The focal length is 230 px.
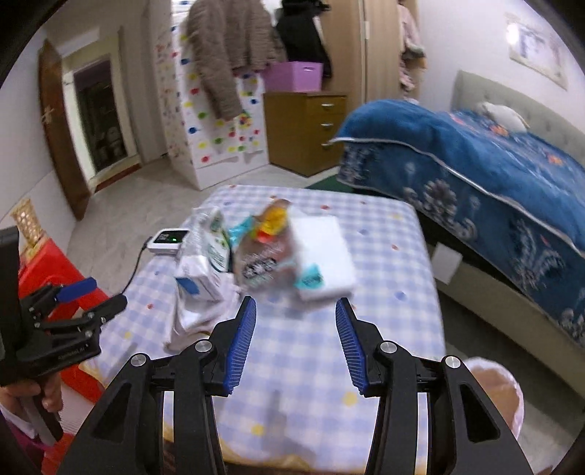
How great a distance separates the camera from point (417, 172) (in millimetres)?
474

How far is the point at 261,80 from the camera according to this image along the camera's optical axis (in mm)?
1298

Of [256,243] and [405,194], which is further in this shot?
[405,194]

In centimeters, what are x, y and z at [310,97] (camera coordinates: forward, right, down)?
(116.3, 9.0, -92.7)

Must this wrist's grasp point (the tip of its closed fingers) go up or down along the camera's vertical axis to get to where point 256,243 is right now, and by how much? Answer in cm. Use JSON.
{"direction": "up", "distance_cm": 4.3}

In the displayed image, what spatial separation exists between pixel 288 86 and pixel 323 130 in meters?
0.394

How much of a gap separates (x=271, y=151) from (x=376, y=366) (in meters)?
1.809

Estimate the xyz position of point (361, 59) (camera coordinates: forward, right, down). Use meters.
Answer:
(1.054, 0.439, -1.251)

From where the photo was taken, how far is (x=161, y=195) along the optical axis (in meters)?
1.529

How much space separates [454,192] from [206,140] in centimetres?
144.0

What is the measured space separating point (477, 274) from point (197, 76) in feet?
5.503

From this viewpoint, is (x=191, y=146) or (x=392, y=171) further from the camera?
(x=191, y=146)

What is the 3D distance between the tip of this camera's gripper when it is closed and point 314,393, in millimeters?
119

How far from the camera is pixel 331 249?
26.9cm

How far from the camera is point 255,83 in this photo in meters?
1.286

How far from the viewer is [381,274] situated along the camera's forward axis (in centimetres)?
29.7

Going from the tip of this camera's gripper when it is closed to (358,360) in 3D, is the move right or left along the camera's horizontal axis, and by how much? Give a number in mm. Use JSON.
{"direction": "right", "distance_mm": 22}

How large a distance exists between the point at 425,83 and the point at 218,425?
286.6 centimetres

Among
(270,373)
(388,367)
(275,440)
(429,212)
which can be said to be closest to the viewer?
(388,367)

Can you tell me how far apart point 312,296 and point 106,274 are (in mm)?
1239

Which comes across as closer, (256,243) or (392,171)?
(256,243)

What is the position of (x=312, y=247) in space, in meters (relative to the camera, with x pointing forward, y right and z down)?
(0.263, 0.020, -0.001)

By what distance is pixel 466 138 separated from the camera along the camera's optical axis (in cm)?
35.7

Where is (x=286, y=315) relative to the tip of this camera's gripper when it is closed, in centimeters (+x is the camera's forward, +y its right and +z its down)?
(12.8, -1.2, 4.2)

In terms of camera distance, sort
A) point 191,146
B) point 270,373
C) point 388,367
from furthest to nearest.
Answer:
point 191,146 > point 270,373 > point 388,367

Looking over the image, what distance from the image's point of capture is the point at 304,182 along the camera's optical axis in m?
1.474

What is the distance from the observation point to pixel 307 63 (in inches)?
43.46
